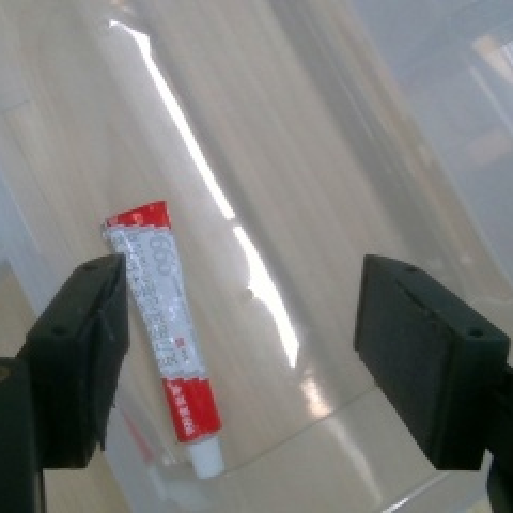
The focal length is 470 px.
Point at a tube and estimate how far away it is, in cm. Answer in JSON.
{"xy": [135, 229], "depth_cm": 22.0}
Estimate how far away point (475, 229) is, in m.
0.251
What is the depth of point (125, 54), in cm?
24.6
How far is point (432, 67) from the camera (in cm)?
26.0
